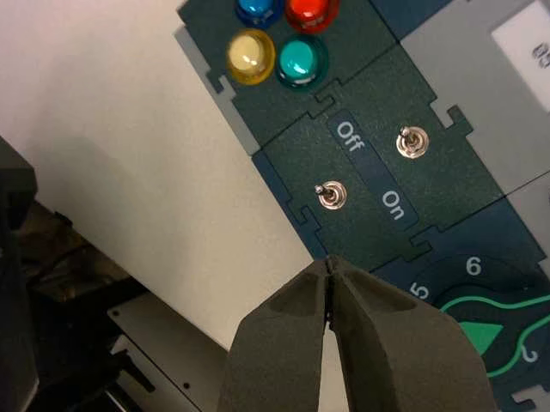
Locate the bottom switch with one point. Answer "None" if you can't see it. 330,196
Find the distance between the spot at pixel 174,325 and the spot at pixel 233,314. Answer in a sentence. The spot at pixel 174,325 and the spot at pixel 233,314 are 24.4 centimetres apart.
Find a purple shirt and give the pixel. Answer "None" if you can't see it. None
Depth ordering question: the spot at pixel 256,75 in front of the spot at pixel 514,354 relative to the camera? nope
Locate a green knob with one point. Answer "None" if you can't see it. 493,322
